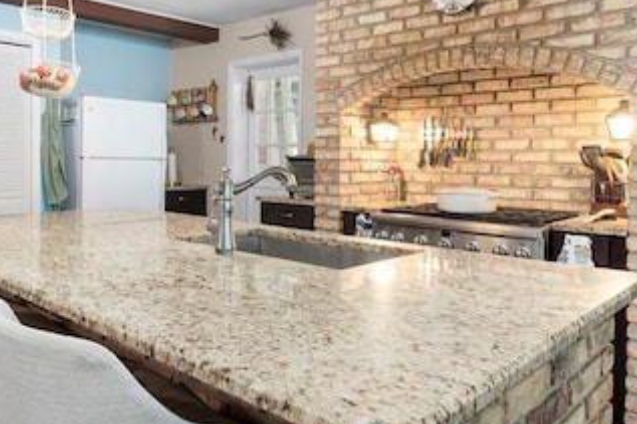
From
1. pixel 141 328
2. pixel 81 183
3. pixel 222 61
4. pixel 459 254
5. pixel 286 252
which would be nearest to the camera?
pixel 141 328

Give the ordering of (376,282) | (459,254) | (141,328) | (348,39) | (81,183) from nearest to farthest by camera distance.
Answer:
1. (141,328)
2. (376,282)
3. (459,254)
4. (348,39)
5. (81,183)

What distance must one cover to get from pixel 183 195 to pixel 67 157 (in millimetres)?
1159

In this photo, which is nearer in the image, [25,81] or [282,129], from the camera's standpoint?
[25,81]

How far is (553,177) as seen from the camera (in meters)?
3.44

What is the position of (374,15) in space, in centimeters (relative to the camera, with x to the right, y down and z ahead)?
(33, -118, 346)

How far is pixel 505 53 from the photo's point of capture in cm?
297

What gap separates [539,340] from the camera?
0.99 m

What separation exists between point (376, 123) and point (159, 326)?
2974mm

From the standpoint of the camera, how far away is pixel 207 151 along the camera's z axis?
580 centimetres

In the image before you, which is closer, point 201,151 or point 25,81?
point 25,81

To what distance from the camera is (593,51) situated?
269 cm

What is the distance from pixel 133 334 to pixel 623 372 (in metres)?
2.45

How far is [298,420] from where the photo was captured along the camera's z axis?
725 mm

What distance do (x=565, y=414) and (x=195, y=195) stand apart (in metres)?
4.64

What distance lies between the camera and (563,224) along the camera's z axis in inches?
112

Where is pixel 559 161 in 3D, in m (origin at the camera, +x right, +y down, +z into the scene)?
(1.35, -0.29, 3.42)

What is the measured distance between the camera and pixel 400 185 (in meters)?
4.03

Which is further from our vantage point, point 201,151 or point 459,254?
point 201,151

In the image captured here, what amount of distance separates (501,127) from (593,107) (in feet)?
1.70

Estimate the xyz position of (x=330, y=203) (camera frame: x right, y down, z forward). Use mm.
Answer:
(65, -58, 3729)

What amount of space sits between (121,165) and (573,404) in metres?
4.32

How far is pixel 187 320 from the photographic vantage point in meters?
1.06
